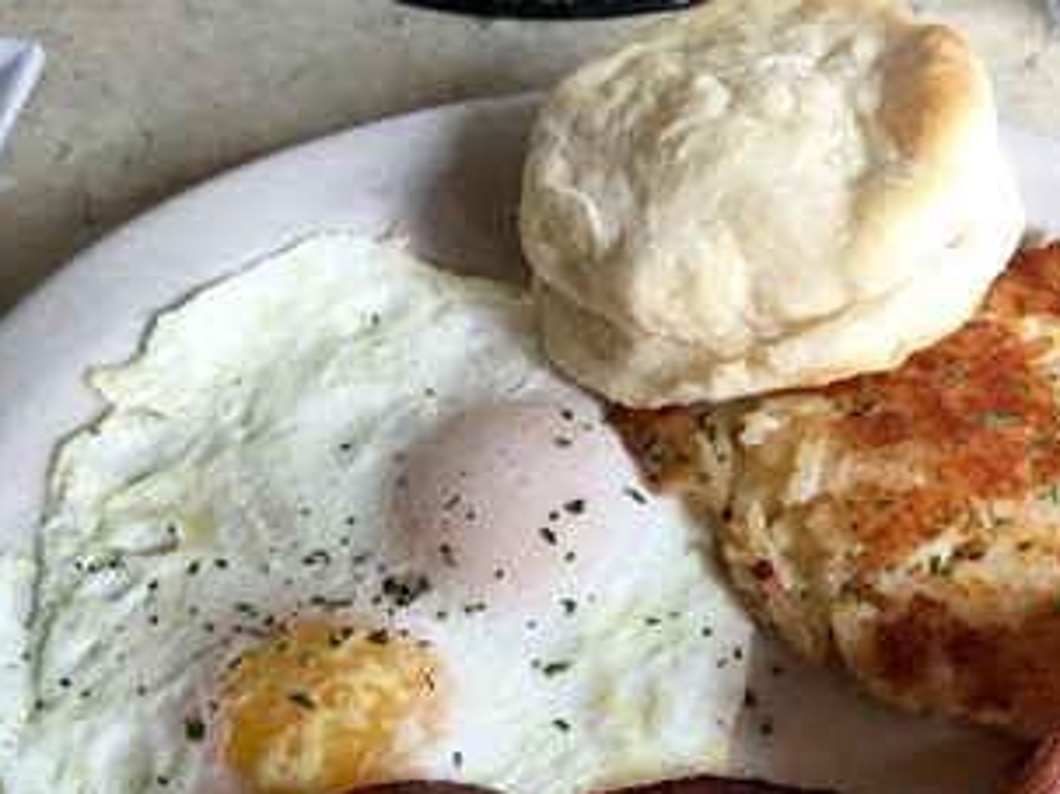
Check whether the width of the egg yolk at (327, 711) is under 0.018 m. True or false? Answer: false
How far does the fried egg at (330, 592) sit from the egg yolk at (327, 711)? Measure in m. Round it. Answer: 0.03 m
